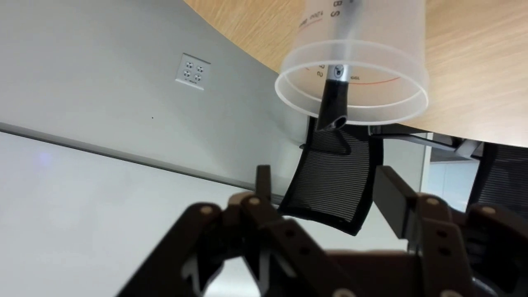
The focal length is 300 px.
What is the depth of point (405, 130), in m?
0.97
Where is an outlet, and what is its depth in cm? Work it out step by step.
Position in the image: (195, 68)
Opposite edges: (188, 84), (198, 58)
Apparent span = sqrt((198 - 188)^2 + (84 - 58)^2) = 28 px
True span ≈ 11.8 cm
Distance = focal length * true span / apparent span = 300 * 11.8 / 28 = 126.4 cm
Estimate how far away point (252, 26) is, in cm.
32.8
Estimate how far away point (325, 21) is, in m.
0.17
